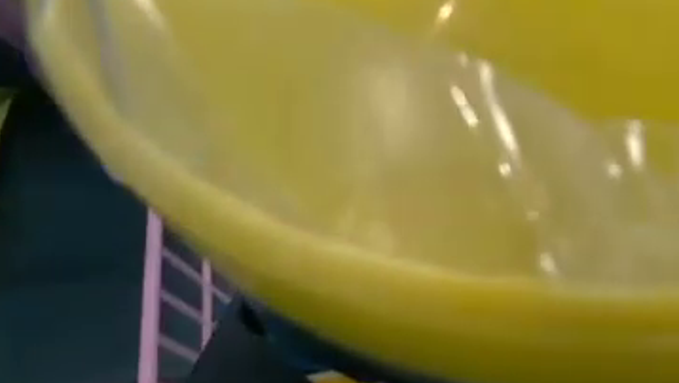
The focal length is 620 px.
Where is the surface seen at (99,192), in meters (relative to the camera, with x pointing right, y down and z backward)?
(-0.200, 0.000, -0.558)

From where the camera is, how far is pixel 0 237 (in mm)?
557

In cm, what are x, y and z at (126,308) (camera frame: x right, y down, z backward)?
(-16.3, 9.0, -51.3)

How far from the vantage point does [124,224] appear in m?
0.543

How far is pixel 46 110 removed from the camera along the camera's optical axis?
59.5cm

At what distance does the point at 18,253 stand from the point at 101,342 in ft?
0.371

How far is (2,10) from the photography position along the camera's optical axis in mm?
450

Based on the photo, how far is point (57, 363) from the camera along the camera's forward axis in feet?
1.657

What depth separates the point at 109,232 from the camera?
1.779ft

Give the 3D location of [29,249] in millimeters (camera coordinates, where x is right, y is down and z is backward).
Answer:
(-250, 47, -548)

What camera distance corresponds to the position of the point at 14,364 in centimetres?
51.1

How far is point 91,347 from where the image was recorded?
505 millimetres

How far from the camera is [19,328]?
52.2 cm
